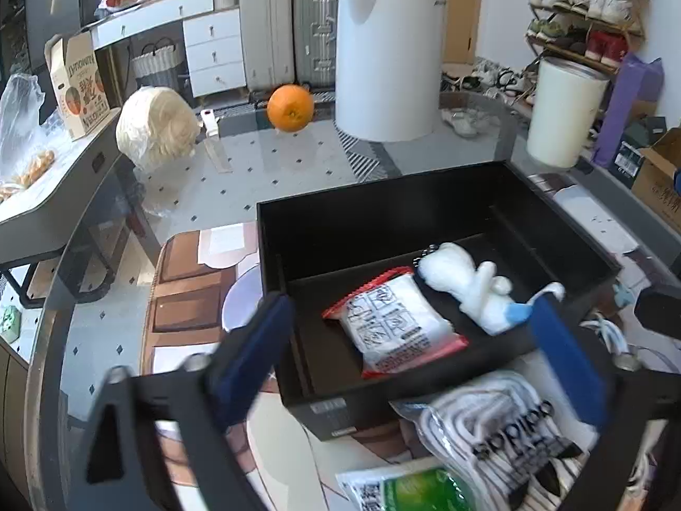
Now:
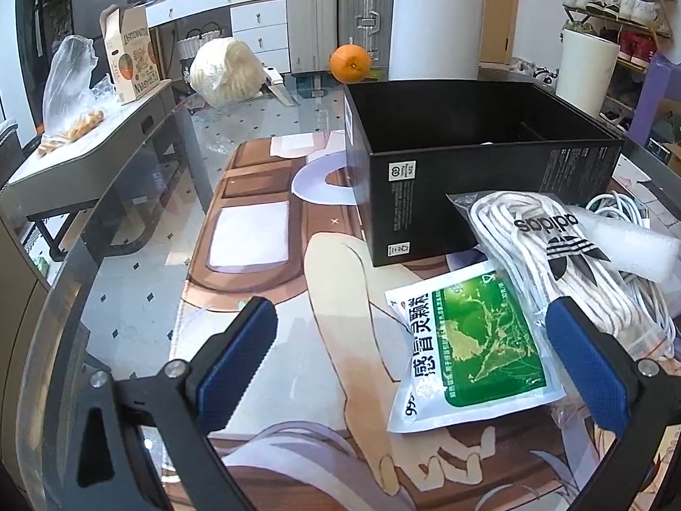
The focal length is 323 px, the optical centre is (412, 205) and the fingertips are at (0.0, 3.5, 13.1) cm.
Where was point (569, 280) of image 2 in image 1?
[530, 503]
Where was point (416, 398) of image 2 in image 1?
out of view
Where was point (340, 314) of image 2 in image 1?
[292, 493]
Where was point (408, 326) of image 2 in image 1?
out of view
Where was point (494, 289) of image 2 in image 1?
[449, 491]
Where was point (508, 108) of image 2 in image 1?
[474, 194]
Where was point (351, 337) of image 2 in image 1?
out of view
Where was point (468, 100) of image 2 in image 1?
[422, 190]
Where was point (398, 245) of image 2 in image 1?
[342, 430]
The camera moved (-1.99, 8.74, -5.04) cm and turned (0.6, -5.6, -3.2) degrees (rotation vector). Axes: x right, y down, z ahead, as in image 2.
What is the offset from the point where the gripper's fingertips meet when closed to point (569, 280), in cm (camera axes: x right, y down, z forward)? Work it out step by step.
In image 1: (530, 503)
Lens distortion: too large to triangulate
Estimated depth ~ 12.4 cm
Right of the camera ~ 6.7 cm
Down from the camera ~ 3.2 cm
Offset = (right, down, depth) - fingertips = (6.7, 3.2, 12.4) - (0.0, 3.5, 13.1) = (6.7, -0.3, -0.7) cm
Is that point where the fingertips would close? no
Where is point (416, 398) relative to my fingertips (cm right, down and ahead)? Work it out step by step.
In image 1: out of view, so can't triangulate
Estimated depth ~ 11.5 cm
Right of the camera ~ 0.2 cm
Down from the camera ~ 7.9 cm
Offset = (right, down, depth) - fingertips = (0.2, 7.9, 11.5) - (0.0, 3.5, 13.1) = (0.2, 4.4, -1.6) cm
Is that point where the fingertips would close? no
